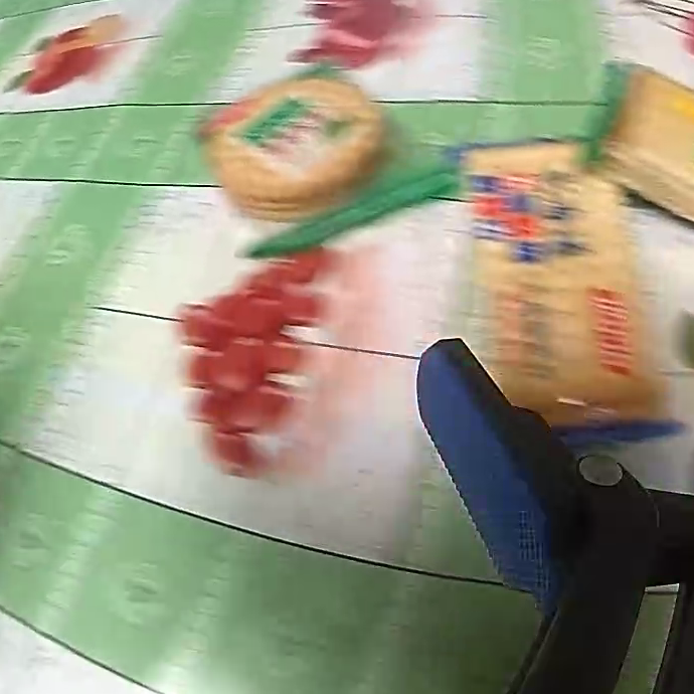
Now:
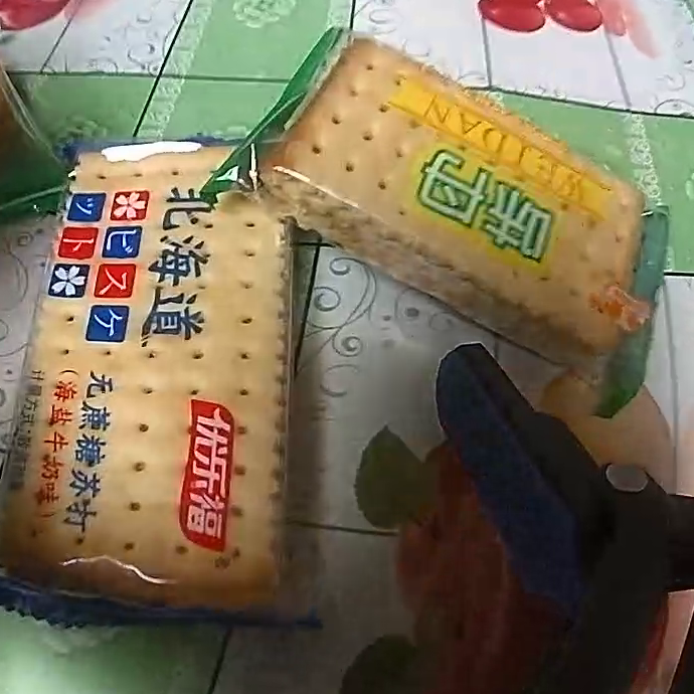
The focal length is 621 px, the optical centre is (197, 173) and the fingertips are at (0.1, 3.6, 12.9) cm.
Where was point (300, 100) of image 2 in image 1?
[613, 109]
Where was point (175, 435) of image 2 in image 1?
[587, 313]
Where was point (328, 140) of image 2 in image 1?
[638, 133]
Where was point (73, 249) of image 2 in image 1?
[485, 210]
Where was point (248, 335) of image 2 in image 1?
[619, 253]
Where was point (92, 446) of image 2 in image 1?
[535, 325]
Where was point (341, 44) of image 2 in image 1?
[628, 73]
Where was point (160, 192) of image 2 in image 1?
[536, 172]
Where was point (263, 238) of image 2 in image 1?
[611, 196]
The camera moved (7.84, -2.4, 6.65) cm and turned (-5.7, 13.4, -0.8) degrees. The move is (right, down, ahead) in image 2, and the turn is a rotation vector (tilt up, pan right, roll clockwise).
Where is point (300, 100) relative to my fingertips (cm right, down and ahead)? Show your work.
Match in image 1: (613, 109)
Lens distortion: too large to triangulate
Estimated depth ≈ 13.6 cm
Right of the camera = (x - centre x) × depth / focal length = (300 - 197) × 13.6 / 621 = 2.3 cm
Down from the camera = (y - centre y) × depth / focal length = (100 - 173) × 13.6 / 621 = -1.6 cm
Offset = (right, down, depth) - fingertips = (2.3, -1.6, 13.6) - (0.1, 3.6, 12.9) = (2.2, -5.2, 0.7) cm
Would closing now pinch that exact spot? no
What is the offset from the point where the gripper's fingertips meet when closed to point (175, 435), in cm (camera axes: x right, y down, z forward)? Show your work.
Match in image 1: (587, 313)
Lens distortion: too large to triangulate
Estimated depth ≈ 11.0 cm
Right of the camera ≈ -0.4 cm
Down from the camera ≈ 4.9 cm
Offset = (right, down, depth) - fingertips = (-0.4, 4.9, 11.0) - (0.1, 3.6, 12.9) = (-0.5, 1.3, -1.9) cm
Would closing now pinch that exact spot? yes
